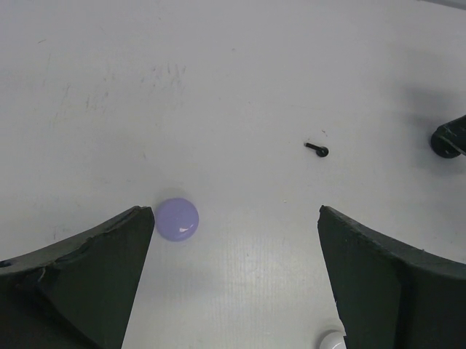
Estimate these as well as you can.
Which way to the round lavender case at (177, 216) from the tool tip, left or right?
left
